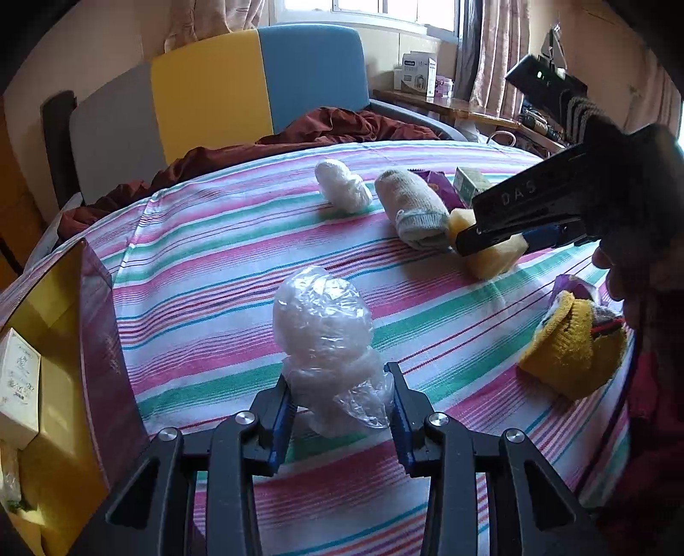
Of the surface at (x=508, y=184) and the surface at (x=474, y=397), nearest the camera position is the surface at (x=508, y=184).
The vector from the surface at (x=294, y=431) to the surface at (x=508, y=184) has a length of sixteen centimetres.
The image puts the surface at (x=175, y=212) at a depth of twenty-six centimetres.
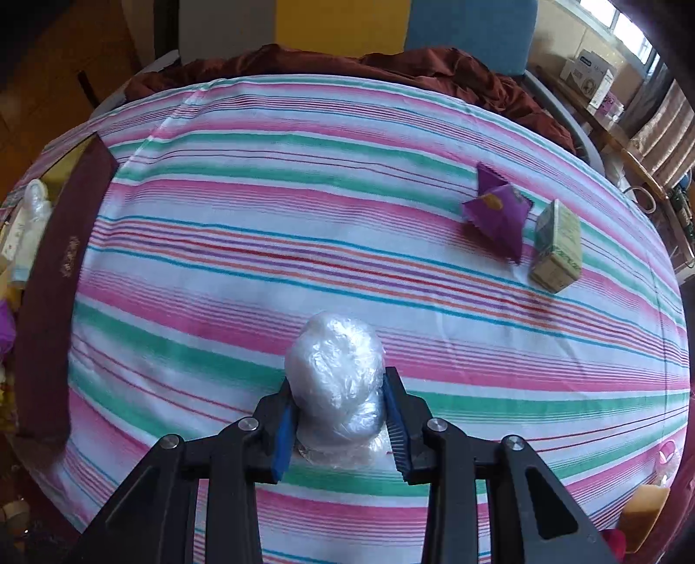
Of the surface at (x=560, y=377) and the surface at (x=441, y=487), nearest the camera position is the surface at (x=441, y=487).
The vector from the surface at (x=334, y=427) to the surface at (x=441, y=487) has a length of five centimetres.
The image puts the surface at (x=334, y=427) at a depth of nine centimetres.
